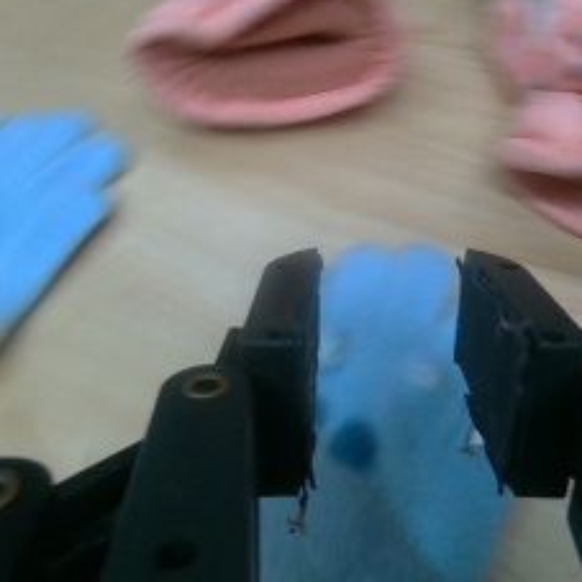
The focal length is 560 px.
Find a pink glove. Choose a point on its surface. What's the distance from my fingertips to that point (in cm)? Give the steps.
Where the fingertips would meet: at (378, 316), depth ≈ 11.2 cm
Pink glove: at (265, 49), depth ≈ 20.2 cm
Forward = object depth - fingertip depth = 20.2 - 11.2 = 9.0 cm
Right of the fingertips ≈ -3.4 cm
Down from the fingertips ≈ -9.0 cm
Straight-line distance = √(forward² + right² + down²) = √(9.0² + (-3.4)² + (-9.0)²) = 13.2 cm
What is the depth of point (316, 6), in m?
0.191
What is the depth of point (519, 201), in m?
0.197
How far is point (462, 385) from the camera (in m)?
0.151
